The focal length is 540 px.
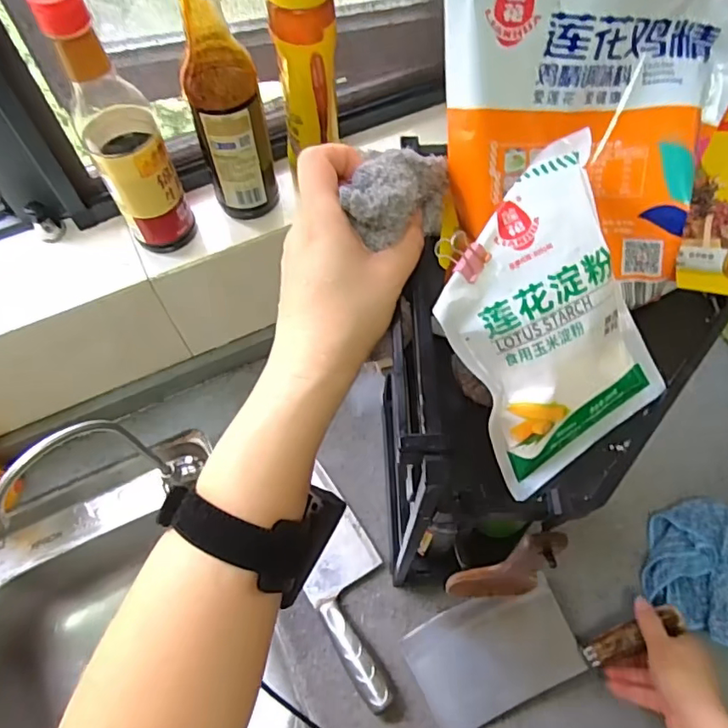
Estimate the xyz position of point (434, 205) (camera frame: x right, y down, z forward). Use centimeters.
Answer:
(4.1, -9.3, 32.2)

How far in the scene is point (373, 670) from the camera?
0.532 metres

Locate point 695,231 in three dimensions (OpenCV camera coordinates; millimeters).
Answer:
(213, -85, 354)

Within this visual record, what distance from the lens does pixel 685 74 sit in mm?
297

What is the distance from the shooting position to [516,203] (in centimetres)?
29.6

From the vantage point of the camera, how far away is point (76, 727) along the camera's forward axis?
23.8cm

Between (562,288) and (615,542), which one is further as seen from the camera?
(615,542)

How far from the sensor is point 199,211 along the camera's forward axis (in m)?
0.611

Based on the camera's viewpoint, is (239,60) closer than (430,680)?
Yes

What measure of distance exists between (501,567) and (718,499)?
1.065ft

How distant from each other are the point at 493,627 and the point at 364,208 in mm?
469

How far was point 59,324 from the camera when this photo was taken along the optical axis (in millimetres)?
620

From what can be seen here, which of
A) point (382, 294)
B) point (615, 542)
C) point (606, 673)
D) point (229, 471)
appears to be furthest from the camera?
point (615, 542)

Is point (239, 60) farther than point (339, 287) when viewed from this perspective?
Yes

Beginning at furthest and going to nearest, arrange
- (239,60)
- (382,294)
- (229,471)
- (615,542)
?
(615,542)
(239,60)
(382,294)
(229,471)

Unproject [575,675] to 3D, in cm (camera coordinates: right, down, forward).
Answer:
(21.0, 31.0, 53.5)

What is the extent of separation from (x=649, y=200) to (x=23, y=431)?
694mm

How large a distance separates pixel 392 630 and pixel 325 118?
51.4cm

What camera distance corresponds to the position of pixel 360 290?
27.8 cm

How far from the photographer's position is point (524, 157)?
305 millimetres

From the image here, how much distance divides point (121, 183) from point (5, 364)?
0.845 ft

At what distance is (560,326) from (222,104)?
1.171ft

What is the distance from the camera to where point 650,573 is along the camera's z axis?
58.2 cm
